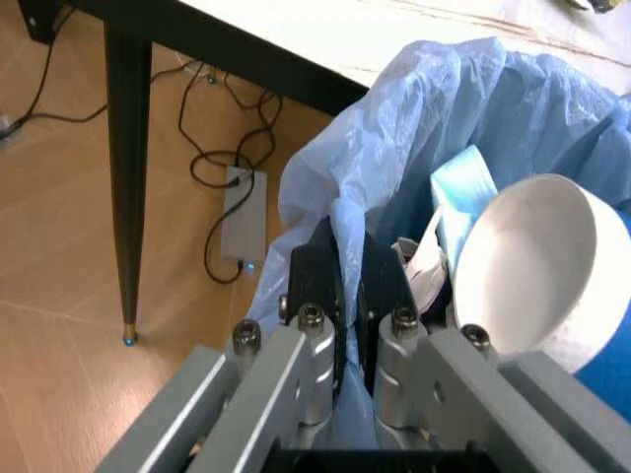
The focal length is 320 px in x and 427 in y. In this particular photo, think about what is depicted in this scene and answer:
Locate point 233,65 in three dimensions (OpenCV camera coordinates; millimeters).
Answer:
(-70, -116, 275)

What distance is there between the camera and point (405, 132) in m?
0.141

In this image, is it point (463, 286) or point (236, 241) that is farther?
point (236, 241)

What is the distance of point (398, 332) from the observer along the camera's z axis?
3.60 inches

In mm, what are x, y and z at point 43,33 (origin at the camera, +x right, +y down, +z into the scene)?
(-873, -513, 1018)

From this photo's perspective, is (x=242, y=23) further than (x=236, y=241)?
No

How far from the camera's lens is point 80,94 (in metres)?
1.016

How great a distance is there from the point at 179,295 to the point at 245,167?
16.03 inches

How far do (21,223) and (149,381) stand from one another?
47.4 centimetres

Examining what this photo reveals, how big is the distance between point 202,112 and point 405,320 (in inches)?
47.02

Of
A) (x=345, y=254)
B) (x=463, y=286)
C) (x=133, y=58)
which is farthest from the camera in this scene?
(x=133, y=58)

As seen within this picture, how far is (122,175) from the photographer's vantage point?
459mm

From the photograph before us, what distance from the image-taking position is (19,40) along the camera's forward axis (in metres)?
1.011

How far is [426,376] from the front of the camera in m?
0.082

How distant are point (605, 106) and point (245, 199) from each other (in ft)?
3.102

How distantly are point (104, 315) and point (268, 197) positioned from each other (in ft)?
1.803

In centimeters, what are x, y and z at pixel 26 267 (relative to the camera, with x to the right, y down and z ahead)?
(-73.6, 4.4, 80.8)

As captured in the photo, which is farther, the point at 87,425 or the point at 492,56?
the point at 87,425

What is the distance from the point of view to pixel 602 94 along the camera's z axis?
0.169 meters

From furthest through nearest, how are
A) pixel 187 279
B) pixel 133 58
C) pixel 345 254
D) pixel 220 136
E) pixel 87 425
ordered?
pixel 220 136 → pixel 187 279 → pixel 87 425 → pixel 133 58 → pixel 345 254

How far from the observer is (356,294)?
0.108m

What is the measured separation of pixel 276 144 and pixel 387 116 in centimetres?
111.2

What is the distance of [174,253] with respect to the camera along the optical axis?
935 mm
